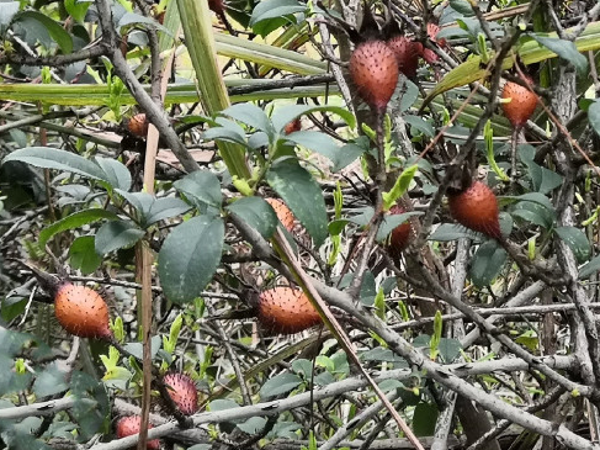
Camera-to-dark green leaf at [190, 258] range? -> ~25.5in
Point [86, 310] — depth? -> ~32.8in
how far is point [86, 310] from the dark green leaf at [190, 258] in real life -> ~8.3in
